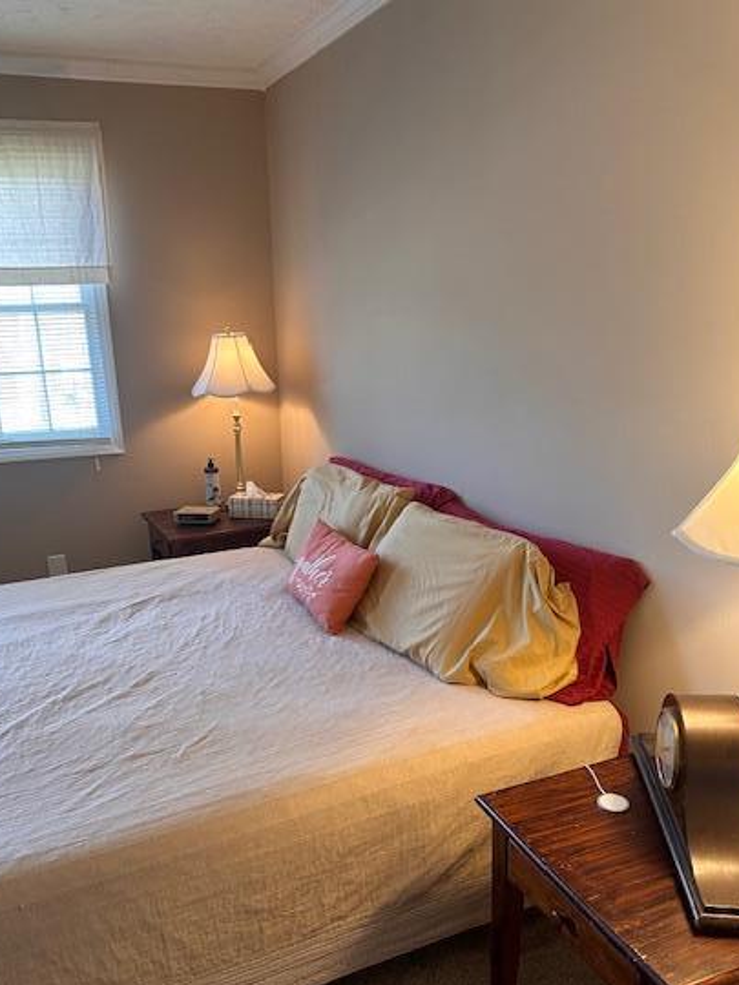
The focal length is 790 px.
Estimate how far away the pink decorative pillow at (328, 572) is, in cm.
246.7
